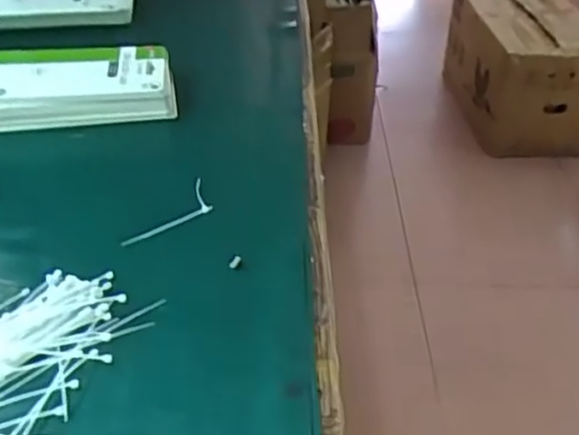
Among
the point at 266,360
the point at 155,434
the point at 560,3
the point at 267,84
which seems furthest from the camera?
the point at 560,3

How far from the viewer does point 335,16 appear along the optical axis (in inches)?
66.99

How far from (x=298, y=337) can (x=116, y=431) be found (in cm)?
11.9

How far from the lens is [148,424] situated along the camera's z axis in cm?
37.2

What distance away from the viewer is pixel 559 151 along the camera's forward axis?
1.949m

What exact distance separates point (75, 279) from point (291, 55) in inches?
15.33

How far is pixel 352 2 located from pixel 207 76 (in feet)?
3.940

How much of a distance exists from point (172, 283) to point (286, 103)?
0.865 feet

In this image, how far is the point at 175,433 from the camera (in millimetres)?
368

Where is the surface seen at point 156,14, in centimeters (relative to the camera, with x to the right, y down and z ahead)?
(-16.2, -24.6, 81.4)

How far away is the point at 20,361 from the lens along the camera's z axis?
0.390 metres

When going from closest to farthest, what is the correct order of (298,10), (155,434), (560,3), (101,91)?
(155,434), (101,91), (298,10), (560,3)

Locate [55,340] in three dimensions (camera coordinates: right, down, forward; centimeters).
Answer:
(-13.9, 7.3, 40.3)

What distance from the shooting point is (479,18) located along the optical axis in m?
2.073

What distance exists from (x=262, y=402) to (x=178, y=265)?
0.417 ft

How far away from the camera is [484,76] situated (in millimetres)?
1941

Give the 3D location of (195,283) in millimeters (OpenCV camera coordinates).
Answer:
(-63, 45, 457)

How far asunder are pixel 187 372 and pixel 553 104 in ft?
5.592

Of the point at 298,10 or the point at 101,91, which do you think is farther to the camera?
the point at 298,10

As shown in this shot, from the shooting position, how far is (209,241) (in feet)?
1.610

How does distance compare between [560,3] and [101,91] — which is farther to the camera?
[560,3]

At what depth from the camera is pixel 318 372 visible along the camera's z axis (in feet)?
1.314

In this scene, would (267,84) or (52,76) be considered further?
(267,84)
